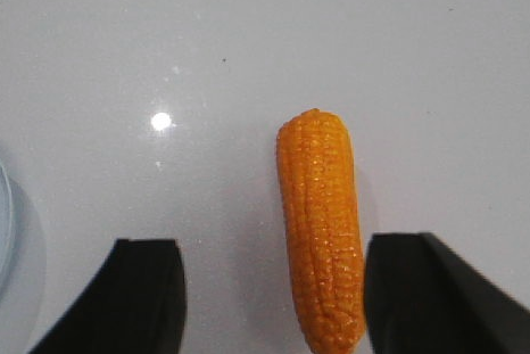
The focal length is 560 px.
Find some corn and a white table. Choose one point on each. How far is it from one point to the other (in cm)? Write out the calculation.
Corn: pixel (322, 236), depth ≈ 28.0 cm
White table: pixel (242, 2), depth ≈ 41.5 cm
Gap across the image ≈ 15.3 cm
Depth gap = 41.5 − 28.0 = 13.5 cm
Straight-line distance = √(gap across the image² + depth gap²) = √(15.3² + 13.5²) = 20.4 cm
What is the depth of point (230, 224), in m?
0.336
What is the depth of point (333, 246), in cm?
27.7
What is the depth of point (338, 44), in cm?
39.0
